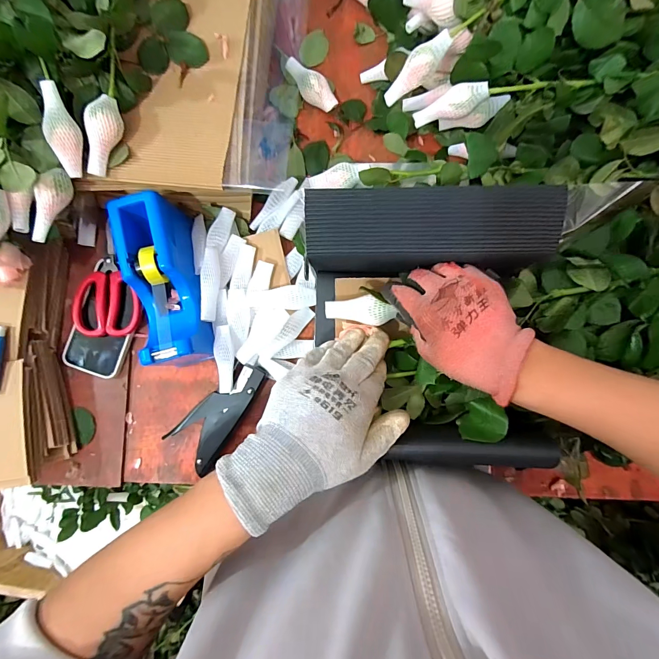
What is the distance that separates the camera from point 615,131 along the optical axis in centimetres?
33.8

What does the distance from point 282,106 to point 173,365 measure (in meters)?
0.397

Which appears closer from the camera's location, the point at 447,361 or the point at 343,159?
the point at 447,361

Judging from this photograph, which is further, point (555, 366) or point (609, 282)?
point (609, 282)

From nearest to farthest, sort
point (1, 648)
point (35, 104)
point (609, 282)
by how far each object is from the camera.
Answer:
1. point (1, 648)
2. point (609, 282)
3. point (35, 104)

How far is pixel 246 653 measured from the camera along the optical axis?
18.9cm

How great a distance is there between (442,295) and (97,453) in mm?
488

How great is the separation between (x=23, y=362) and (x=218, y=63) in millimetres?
438

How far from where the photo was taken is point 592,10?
0.330 meters

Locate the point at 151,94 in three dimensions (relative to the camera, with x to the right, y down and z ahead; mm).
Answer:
(-208, -274, 400)

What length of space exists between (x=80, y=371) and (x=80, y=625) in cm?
34.3

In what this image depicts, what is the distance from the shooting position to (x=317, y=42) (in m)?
0.500

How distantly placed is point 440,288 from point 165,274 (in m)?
0.301

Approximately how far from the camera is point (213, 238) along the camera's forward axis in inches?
17.36

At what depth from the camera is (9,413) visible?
416 mm

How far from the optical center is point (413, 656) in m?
0.162

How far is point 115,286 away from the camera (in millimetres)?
465

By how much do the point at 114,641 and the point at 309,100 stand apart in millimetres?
594

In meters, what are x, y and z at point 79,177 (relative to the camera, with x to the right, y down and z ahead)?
(-0.276, -0.168, 0.379)

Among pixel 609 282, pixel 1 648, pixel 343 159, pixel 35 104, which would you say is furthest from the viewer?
pixel 343 159

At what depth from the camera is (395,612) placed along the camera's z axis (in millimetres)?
182

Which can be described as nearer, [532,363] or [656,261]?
[532,363]

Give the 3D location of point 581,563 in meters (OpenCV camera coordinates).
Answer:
(0.162, 0.150, 0.220)
